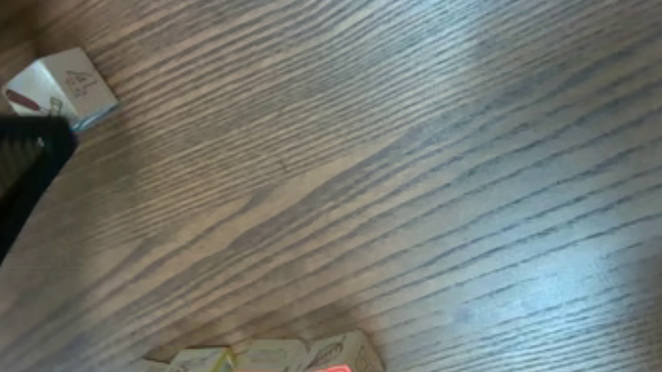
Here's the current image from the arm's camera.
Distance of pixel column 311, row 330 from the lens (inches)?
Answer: 12.8 inches
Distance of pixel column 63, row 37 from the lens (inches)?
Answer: 11.9 inches
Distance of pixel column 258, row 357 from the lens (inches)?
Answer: 12.6 inches
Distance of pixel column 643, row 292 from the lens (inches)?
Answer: 10.3 inches
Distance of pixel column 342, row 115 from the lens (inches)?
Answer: 10.8 inches
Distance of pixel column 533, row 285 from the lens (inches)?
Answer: 10.9 inches
